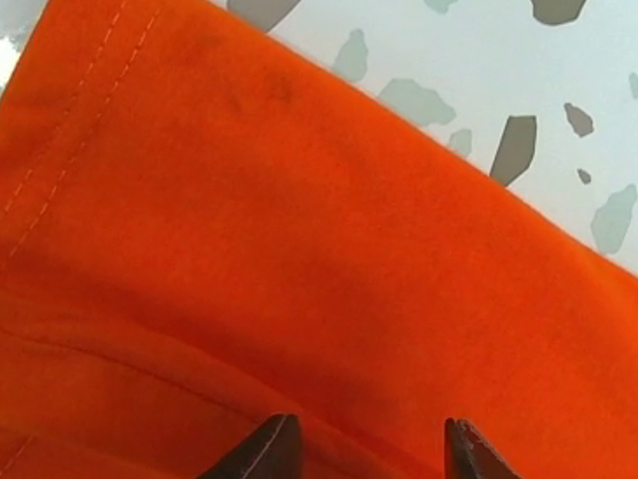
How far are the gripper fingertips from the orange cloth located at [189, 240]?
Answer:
I'd put it at 6.0 centimetres.
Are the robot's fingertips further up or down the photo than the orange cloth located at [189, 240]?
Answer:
The robot's fingertips are further down in the photo.
